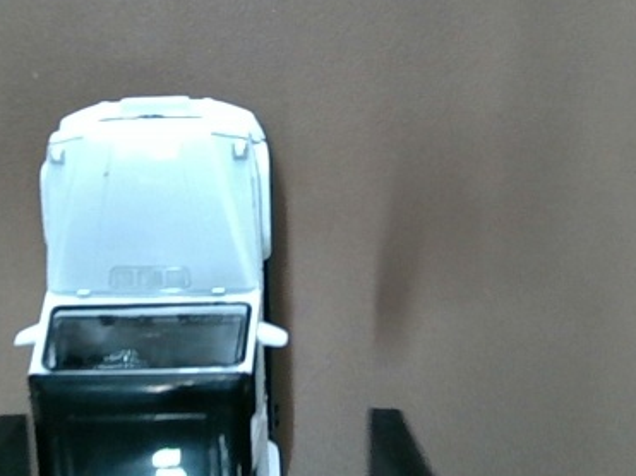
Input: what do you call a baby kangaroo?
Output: a joey
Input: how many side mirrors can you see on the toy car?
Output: there are two side mirrors.
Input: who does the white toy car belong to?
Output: can't tell from the photo
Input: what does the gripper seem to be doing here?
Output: it looks like it's lining up over a toy car, maybe to pick it up.
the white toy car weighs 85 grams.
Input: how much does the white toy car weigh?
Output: it weighs 85 grams.
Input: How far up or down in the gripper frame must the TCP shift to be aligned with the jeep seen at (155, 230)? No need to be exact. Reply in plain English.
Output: Offset is 2in up.
